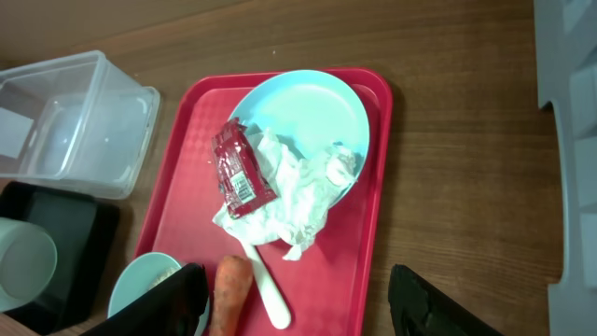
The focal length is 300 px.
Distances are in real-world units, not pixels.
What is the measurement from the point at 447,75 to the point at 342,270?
0.754ft

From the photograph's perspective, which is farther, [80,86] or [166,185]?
[80,86]

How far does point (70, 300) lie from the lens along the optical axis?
0.383 m

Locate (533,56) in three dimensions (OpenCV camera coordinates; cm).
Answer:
(23.1, -10.8, 29.0)

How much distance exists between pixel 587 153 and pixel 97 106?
502mm

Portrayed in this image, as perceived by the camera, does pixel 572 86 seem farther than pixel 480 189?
No

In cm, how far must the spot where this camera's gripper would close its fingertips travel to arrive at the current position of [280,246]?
24.1

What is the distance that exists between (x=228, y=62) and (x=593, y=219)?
0.437 metres

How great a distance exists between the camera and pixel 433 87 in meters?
0.319

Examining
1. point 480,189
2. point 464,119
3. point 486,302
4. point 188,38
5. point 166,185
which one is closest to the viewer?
point 486,302

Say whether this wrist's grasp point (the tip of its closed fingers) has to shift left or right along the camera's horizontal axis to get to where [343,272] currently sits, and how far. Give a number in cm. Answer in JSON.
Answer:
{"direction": "right", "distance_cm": 4.8}

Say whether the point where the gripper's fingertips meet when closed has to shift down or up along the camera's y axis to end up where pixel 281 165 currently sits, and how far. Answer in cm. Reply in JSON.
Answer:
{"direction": "up", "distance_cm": 3.7}

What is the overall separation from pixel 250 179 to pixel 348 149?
0.352 ft

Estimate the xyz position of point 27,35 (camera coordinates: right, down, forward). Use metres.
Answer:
(-0.580, -0.287, 0.650)

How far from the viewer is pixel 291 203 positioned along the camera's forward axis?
0.296 meters

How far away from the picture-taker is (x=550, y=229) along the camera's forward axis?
24.6 cm

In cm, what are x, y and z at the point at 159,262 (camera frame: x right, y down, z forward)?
(-15.8, 11.0, 34.8)

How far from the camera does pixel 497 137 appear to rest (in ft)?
0.923

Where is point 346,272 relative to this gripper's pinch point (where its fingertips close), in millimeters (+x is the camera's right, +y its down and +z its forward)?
(50, 68, 202)

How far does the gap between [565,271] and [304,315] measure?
21.5 cm

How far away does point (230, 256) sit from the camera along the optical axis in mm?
317

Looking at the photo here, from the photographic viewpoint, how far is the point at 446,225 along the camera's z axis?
0.907 feet

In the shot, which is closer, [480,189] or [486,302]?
[486,302]

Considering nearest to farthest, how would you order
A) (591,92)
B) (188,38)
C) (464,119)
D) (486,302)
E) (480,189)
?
1. (591,92)
2. (486,302)
3. (480,189)
4. (464,119)
5. (188,38)

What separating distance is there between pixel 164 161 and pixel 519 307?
42.3 centimetres

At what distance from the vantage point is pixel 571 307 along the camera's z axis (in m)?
0.204

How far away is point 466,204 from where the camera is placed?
0.275 metres
